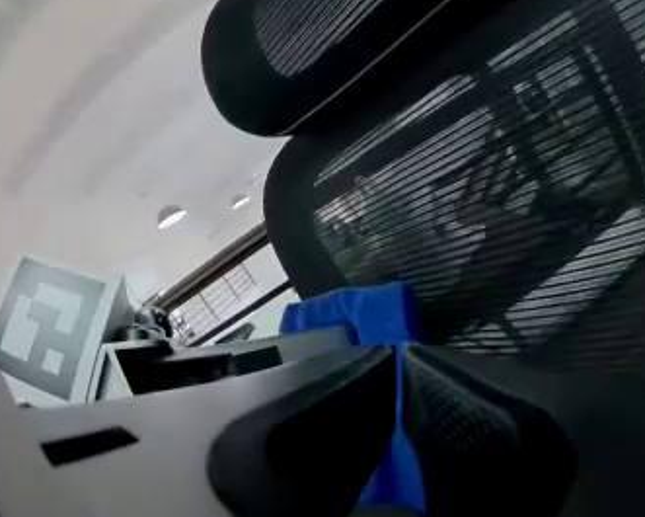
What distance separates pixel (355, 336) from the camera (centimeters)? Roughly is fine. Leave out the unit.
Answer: 17
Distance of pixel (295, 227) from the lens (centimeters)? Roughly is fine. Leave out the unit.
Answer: 26
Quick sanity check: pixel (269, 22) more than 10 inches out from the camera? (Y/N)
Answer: N
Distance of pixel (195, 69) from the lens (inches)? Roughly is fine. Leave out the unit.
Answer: 137
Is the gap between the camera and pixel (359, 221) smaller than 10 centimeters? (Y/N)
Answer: N
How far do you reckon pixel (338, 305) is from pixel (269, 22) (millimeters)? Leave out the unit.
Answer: 190
